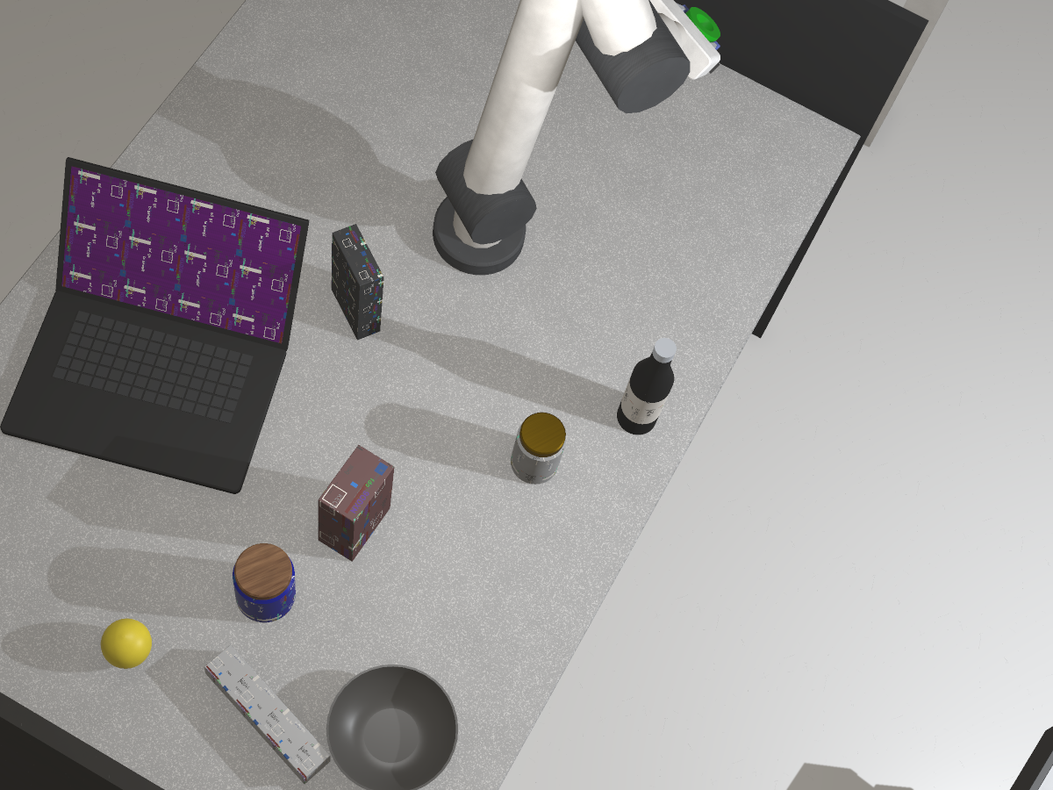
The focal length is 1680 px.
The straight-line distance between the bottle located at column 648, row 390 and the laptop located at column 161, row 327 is 0.72 metres.
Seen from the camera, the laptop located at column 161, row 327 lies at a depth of 2.45 metres.
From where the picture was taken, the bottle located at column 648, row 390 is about 2.35 metres away.
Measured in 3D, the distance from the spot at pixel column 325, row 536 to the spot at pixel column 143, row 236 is 0.51 metres.
